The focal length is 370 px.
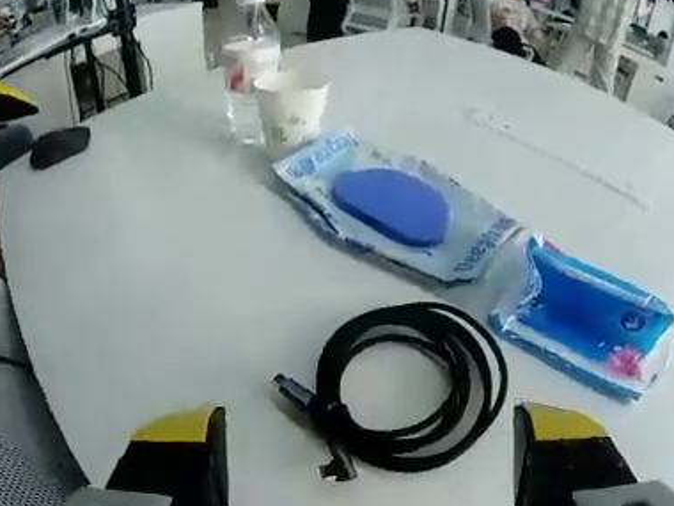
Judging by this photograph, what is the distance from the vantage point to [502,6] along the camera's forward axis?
1.860 meters

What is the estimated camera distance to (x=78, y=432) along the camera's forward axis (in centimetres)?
17.1

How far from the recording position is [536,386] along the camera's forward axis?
205mm

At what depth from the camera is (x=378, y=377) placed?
0.700 ft

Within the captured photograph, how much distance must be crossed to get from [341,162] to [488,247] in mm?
170

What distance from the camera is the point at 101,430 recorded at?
6.88 inches

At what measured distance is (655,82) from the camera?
1822 mm

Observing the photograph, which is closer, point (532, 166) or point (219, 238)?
point (219, 238)

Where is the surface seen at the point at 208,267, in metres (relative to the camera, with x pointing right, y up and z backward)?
(-0.098, -0.011, -0.274)

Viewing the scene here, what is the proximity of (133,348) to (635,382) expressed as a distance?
346 mm

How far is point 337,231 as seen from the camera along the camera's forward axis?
0.972 ft

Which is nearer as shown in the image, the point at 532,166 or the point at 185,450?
the point at 185,450

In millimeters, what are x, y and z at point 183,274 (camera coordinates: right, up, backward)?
(-117, -16, -268)

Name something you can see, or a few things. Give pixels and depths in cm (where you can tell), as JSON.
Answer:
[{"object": "coiled black cable", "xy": [405, 382]}, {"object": "red label", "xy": [249, 59], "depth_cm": 33.6}, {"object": "paper cup", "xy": [291, 109], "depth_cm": 32.9}, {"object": "white round table", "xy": [187, 258], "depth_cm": 28.0}, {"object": "smaller blue packet", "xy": [584, 316], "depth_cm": 21.9}, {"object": "blue disc", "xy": [391, 208], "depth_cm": 31.0}]

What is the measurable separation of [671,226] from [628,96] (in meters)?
2.735

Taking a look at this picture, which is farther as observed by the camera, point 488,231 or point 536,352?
point 488,231

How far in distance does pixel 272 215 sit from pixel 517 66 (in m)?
0.796

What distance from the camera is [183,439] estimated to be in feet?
0.287
